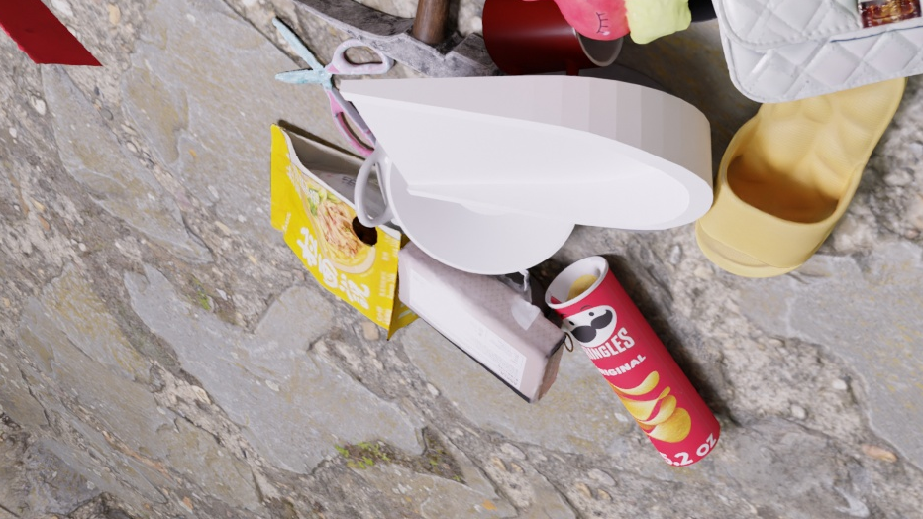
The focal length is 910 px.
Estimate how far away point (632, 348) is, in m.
0.854
